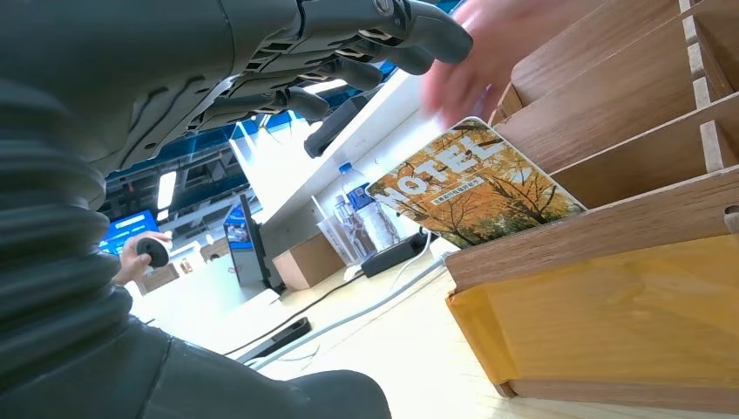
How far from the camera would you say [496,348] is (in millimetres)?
153

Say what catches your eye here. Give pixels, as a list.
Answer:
- wooden card box (627, 132)

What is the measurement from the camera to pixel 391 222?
82.9cm
